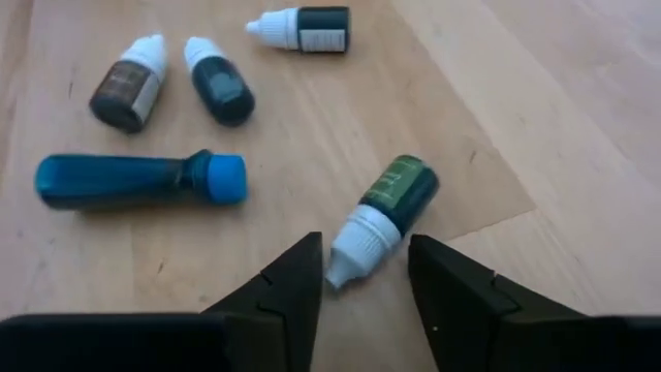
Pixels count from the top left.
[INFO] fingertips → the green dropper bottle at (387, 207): 1.5 centimeters
